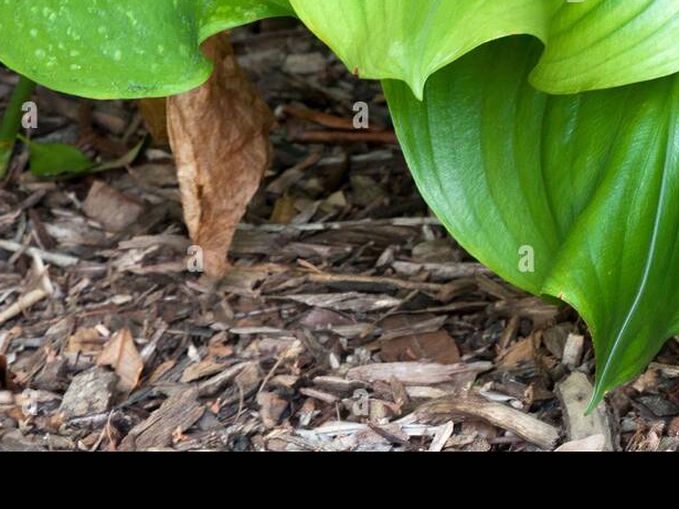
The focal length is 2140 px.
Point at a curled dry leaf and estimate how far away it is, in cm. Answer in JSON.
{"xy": [218, 150], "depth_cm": 89.0}
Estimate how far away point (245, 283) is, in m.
0.926
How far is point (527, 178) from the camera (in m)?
0.805
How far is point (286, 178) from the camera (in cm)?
100.2
